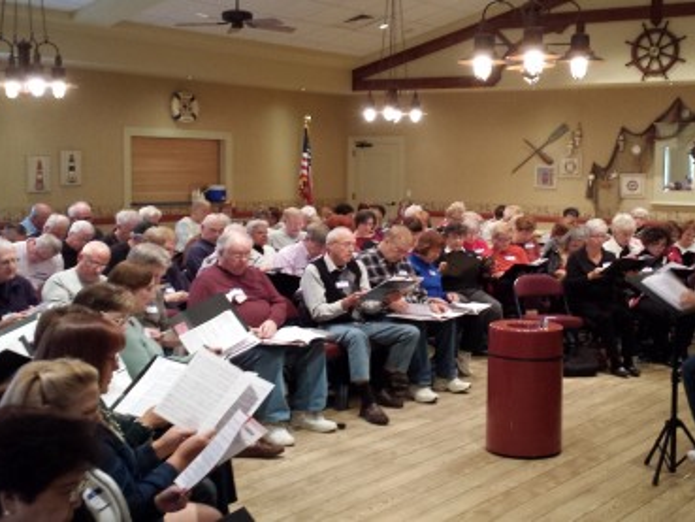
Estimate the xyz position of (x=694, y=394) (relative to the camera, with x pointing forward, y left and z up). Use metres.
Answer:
(5.03, -1.73, -0.67)

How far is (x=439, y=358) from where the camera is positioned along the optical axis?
7248mm

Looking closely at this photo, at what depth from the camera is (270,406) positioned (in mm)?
5887

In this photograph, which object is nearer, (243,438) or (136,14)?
(243,438)

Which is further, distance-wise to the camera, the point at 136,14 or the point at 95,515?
the point at 136,14

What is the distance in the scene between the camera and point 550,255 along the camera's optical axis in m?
8.99

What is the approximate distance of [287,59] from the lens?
47.2 ft

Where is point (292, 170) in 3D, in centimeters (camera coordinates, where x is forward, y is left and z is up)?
(1569, 84, 139)

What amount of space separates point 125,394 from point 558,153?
11.8m

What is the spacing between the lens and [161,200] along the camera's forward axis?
1380 cm

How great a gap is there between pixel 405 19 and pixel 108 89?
13.2 feet

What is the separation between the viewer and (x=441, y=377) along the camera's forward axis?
287 inches

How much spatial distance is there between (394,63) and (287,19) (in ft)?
10.0

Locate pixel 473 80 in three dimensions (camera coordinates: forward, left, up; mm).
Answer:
(14352, -1785, 2557)

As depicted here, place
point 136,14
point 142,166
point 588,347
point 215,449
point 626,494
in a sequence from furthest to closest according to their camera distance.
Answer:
1. point 142,166
2. point 136,14
3. point 588,347
4. point 626,494
5. point 215,449

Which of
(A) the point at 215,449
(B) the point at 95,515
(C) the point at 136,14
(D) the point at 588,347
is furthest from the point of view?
(C) the point at 136,14

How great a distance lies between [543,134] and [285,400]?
9.88 meters

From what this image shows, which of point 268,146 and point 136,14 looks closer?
point 136,14

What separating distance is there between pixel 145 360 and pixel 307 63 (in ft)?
34.2

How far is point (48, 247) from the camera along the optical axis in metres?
7.37

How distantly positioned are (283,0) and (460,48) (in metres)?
3.68

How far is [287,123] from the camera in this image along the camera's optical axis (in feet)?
51.0

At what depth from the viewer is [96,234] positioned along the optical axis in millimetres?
10696
